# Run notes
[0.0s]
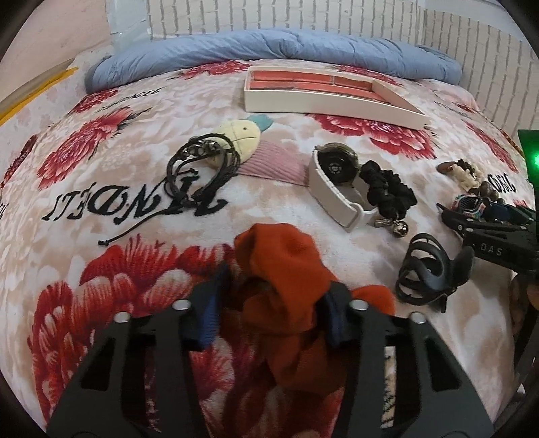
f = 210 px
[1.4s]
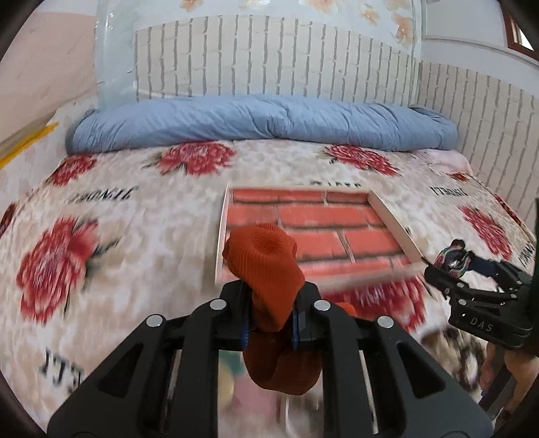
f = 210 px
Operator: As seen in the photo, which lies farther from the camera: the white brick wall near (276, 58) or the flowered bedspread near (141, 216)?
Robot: The white brick wall, by depth.
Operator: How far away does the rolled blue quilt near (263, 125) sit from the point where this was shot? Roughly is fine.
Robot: The depth is 28 in.
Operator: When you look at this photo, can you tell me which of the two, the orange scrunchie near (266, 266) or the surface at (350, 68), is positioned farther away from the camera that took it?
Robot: The surface at (350, 68) is more distant.
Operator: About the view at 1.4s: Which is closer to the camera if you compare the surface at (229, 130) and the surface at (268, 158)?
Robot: Pretty sure it's the surface at (268, 158).
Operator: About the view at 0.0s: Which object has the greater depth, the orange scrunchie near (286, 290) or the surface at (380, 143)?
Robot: The surface at (380, 143) is the farther one.
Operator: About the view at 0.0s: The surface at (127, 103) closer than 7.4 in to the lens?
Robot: no
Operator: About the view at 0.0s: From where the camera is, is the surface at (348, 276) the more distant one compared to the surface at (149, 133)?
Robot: no
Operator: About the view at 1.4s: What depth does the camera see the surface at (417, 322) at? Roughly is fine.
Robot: Estimated at 9 in.
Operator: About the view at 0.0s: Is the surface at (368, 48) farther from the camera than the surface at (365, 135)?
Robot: yes
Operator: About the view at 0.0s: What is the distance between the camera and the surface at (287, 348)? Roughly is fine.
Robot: Its depth is about 3 in.
